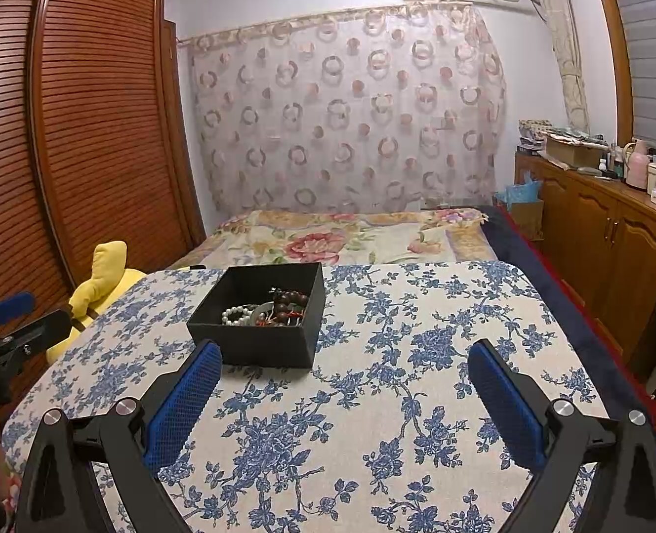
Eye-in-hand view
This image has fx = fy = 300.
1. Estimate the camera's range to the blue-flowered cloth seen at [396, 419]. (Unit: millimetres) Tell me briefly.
Around 228 millimetres.
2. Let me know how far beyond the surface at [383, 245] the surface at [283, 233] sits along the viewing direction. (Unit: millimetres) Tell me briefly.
224 millimetres behind.
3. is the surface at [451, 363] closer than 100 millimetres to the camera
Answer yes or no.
no
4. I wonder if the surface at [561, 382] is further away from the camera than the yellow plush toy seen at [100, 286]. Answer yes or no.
no
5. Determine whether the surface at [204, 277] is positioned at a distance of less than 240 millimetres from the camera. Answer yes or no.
no
